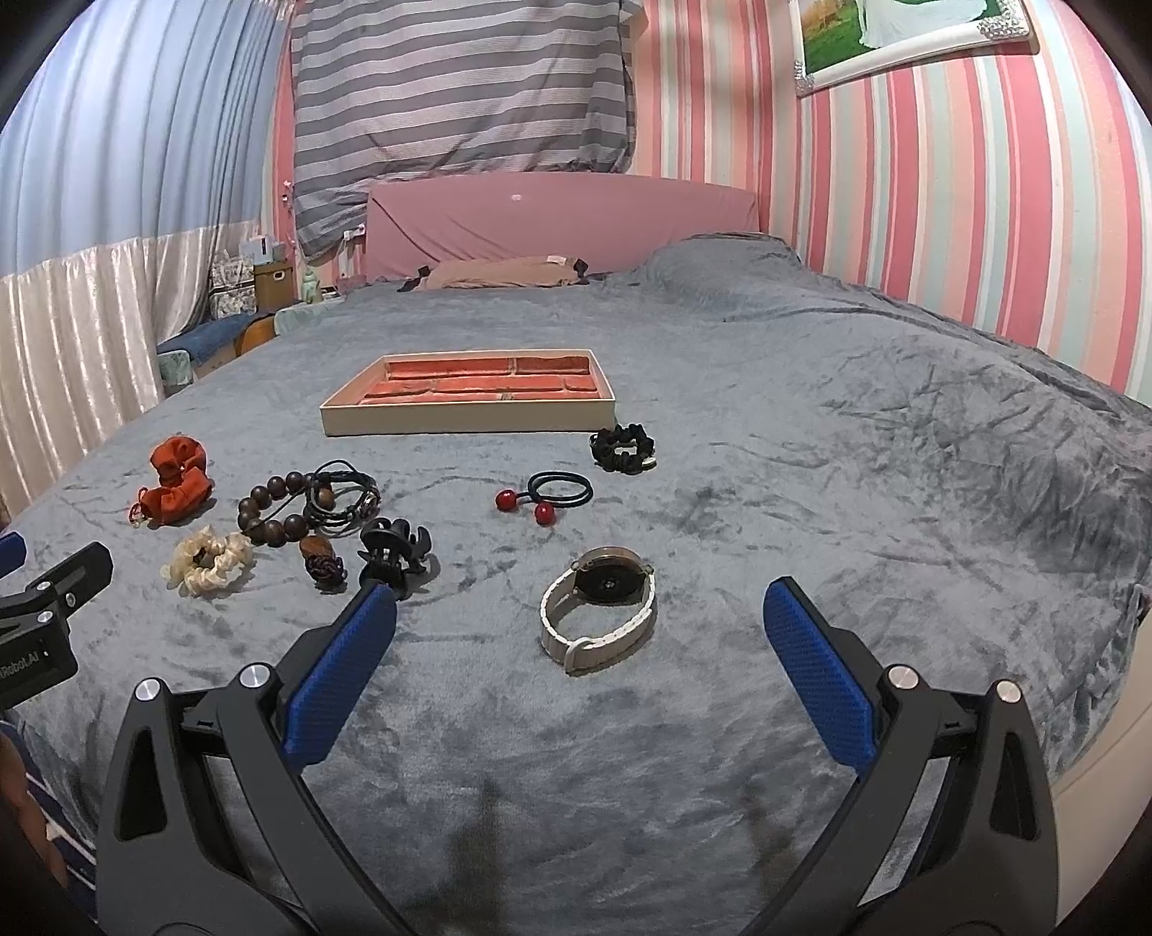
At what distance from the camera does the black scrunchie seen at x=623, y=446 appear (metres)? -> 0.451 metres from the camera.
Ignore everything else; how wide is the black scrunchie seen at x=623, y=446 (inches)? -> The black scrunchie seen at x=623, y=446: about 2.6 inches.
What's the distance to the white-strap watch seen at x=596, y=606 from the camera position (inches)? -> It's roughly 10.3 inches from the lens.
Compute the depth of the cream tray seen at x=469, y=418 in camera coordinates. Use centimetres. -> The camera is 47.1 centimetres from the cream tray seen at x=469, y=418.
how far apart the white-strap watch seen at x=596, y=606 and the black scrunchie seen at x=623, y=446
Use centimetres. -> Roughly 21.9 centimetres in a straight line.
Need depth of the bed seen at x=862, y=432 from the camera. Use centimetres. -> Around 45.7 centimetres.
